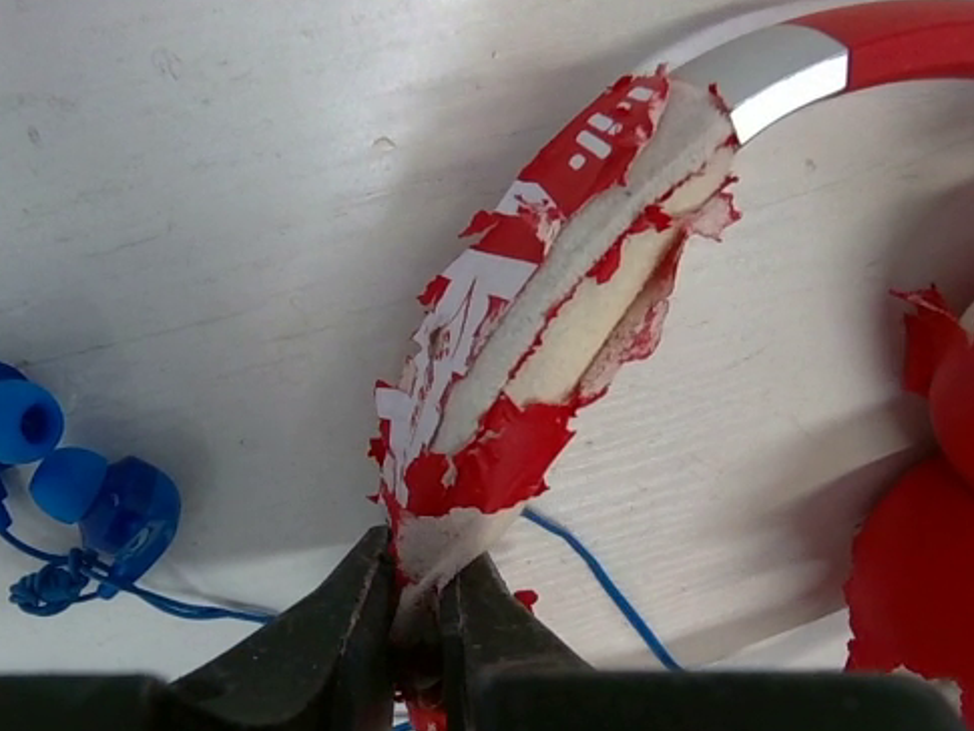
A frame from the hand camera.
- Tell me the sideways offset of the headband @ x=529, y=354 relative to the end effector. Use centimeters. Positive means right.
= 1.5
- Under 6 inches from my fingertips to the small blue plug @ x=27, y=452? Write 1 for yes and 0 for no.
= 1
